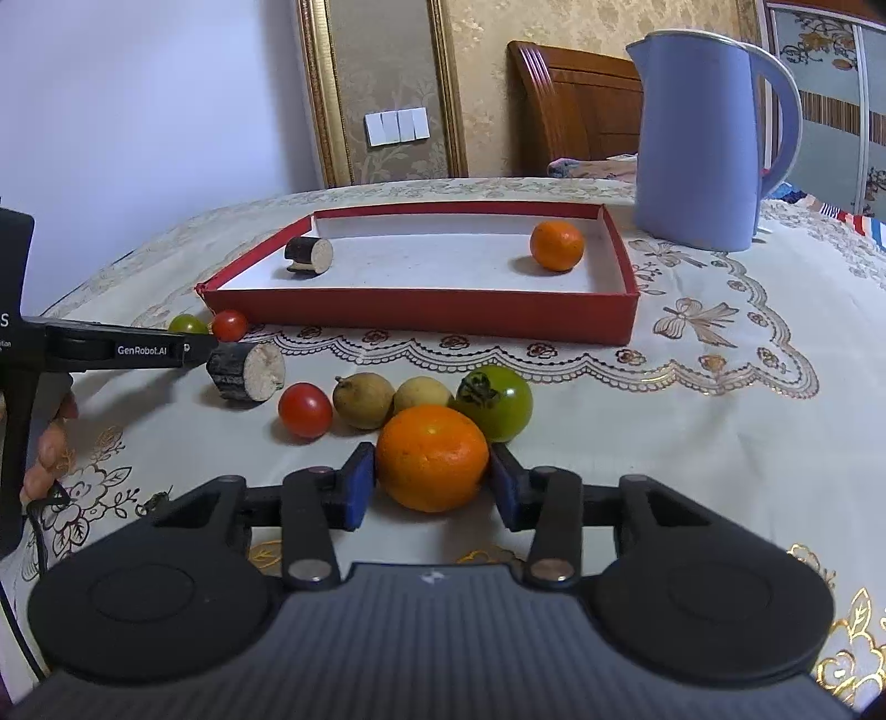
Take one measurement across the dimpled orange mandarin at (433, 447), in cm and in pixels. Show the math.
Physical size ≈ 3.7 cm
Endpoints: (411, 509), (449, 407)
Size in pixels = √((449 - 411)² + (509 - 407)²) = 109 px
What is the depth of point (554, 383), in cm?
21.2
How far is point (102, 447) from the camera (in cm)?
19.7
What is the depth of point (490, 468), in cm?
13.3
